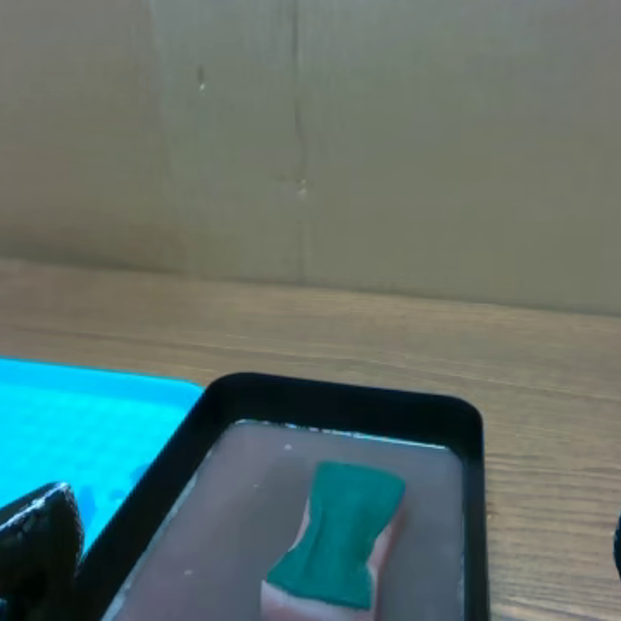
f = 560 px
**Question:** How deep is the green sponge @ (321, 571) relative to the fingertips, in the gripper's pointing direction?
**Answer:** 11.7 centimeters

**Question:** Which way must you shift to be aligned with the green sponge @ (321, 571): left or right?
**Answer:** left

